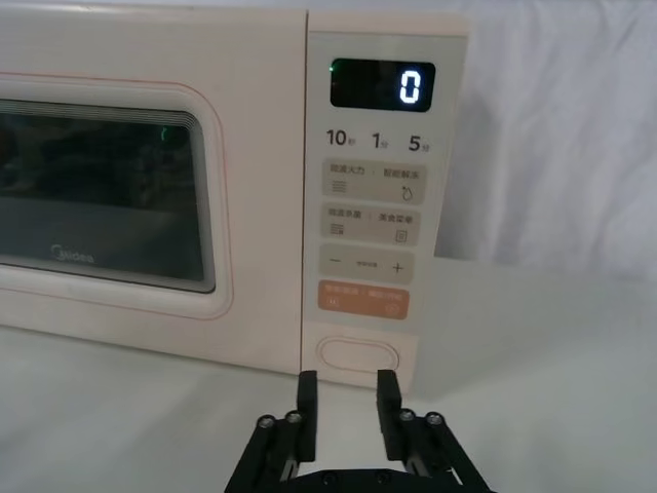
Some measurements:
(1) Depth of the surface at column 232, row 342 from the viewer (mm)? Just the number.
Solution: 302
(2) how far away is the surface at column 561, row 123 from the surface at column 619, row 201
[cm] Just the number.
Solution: 13.4
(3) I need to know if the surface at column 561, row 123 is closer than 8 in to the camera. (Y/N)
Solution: N
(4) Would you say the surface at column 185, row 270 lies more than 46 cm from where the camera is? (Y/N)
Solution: N
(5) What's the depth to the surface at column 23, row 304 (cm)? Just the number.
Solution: 32.5
